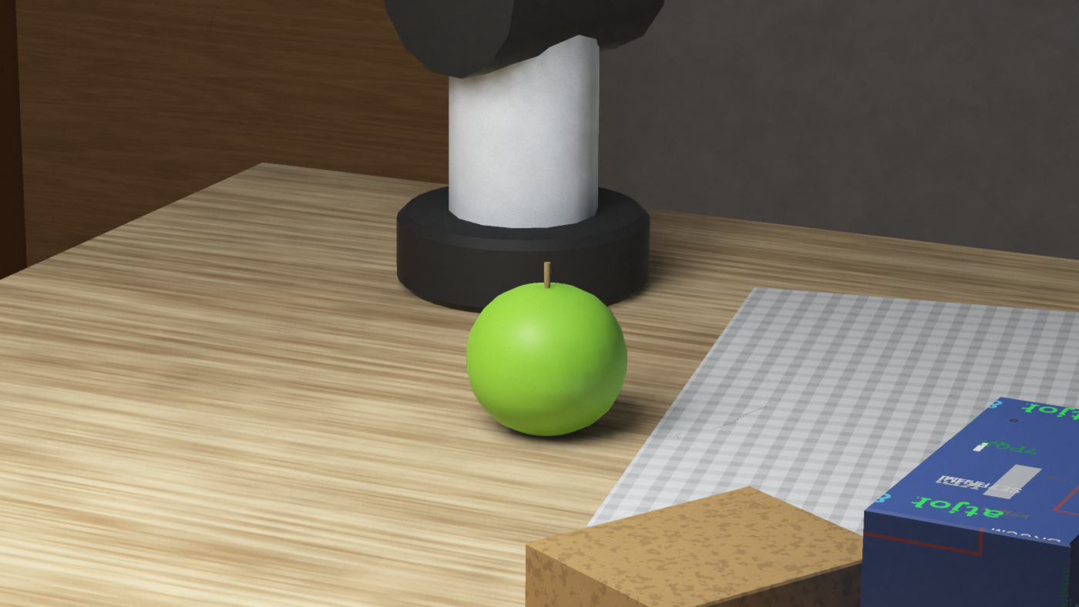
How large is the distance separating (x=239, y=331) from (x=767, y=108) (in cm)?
229.2

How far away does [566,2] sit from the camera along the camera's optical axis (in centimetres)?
134.4

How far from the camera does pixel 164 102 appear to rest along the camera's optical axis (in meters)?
2.512

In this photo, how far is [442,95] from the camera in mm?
2405

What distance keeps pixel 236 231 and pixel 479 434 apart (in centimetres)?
32.7

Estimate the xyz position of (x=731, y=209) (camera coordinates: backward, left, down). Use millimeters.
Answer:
(-3628, -226, -111)

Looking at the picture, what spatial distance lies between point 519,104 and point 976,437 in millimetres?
419

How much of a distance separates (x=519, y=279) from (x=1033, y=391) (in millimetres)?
236

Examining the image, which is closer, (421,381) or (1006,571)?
(1006,571)

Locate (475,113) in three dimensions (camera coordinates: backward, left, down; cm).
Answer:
(-137.4, 2.9, -8.5)

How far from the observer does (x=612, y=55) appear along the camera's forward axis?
3.587 m

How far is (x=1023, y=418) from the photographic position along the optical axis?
1.015 meters

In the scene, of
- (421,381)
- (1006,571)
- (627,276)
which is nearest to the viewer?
(1006,571)

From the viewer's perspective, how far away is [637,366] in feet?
4.272

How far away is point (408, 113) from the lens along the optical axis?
242.1 centimetres

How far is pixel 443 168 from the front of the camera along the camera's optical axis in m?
2.421

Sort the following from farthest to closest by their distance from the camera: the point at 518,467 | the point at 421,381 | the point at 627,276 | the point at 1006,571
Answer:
the point at 627,276, the point at 421,381, the point at 518,467, the point at 1006,571

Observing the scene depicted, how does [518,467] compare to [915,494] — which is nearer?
[915,494]

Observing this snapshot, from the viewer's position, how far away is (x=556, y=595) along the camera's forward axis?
3.296 feet

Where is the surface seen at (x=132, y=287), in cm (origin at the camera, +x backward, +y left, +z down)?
(-141.0, 18.6, -0.7)

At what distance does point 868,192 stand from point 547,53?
228.3cm

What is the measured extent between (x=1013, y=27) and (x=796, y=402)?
7.723 ft

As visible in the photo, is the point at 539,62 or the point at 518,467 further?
the point at 539,62
